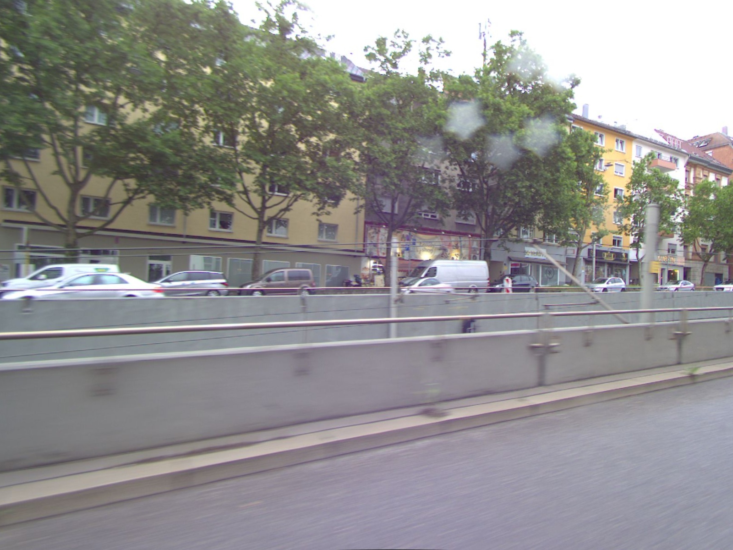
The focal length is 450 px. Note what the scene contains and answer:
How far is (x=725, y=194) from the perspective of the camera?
157 ft

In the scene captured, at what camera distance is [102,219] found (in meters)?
29.9

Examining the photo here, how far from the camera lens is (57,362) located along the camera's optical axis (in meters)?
11.0

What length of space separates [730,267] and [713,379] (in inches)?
2952

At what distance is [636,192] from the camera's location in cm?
4345

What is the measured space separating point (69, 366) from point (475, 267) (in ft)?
83.4

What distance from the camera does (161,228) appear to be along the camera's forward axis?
31295 mm

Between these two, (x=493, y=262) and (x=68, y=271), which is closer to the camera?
(x=68, y=271)

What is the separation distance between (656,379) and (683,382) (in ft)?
2.15

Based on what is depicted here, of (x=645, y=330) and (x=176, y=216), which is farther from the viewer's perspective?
(x=176, y=216)

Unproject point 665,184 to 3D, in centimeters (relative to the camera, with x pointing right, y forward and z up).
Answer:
(3205, 4632, 932)

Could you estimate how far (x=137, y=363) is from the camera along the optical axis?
38.7ft

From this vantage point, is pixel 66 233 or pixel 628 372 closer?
pixel 628 372

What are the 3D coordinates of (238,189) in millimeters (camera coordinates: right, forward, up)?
(-7709, 28082, 5002)

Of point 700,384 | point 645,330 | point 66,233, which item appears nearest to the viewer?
point 700,384

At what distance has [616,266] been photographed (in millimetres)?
53282

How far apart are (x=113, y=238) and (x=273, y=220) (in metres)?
10.4

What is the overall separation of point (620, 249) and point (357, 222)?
34.2m

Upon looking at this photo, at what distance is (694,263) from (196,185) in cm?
6256

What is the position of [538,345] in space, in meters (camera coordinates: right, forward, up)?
(2.27, 5.81, -0.90)

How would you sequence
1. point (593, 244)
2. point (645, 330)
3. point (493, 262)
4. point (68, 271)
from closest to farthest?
point (645, 330), point (68, 271), point (493, 262), point (593, 244)

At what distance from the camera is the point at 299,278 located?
2627 cm

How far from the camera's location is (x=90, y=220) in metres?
29.6
